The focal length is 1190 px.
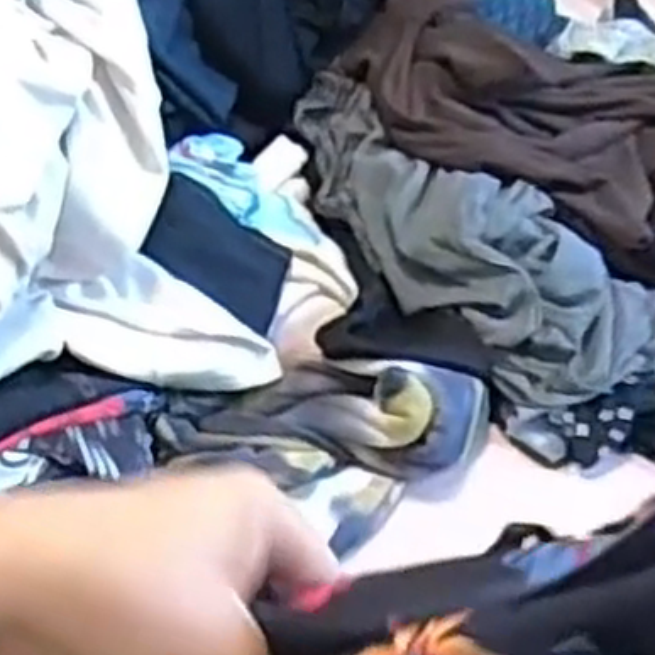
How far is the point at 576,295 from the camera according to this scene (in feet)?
3.334

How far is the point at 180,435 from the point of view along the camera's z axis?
930 millimetres

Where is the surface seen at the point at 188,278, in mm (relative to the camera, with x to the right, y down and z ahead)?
(-116, -41, 983)

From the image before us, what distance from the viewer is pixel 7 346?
2.846 feet

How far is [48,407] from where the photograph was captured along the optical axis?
880mm

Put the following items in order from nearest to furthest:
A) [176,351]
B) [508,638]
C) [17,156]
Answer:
[508,638] → [17,156] → [176,351]

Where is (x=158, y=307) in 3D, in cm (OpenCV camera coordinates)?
(-13.7, -1.7, 95.1)

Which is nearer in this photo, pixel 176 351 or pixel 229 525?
pixel 229 525

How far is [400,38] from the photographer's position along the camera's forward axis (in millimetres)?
1217

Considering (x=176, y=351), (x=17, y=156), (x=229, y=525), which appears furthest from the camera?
(x=176, y=351)

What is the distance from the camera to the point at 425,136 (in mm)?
1123

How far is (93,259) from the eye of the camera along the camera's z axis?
908 millimetres

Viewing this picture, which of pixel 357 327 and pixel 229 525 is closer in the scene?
pixel 229 525

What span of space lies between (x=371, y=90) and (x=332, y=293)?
248mm

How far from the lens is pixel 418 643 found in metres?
0.306

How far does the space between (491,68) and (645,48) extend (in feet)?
0.585

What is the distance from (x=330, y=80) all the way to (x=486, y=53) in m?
0.160

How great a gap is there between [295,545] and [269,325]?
65.4cm

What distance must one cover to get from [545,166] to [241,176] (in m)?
0.272

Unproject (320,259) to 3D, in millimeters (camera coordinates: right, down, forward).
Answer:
(-8, -60, 1058)

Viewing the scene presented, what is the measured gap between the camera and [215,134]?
113.3 cm

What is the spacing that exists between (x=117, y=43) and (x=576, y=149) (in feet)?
1.552
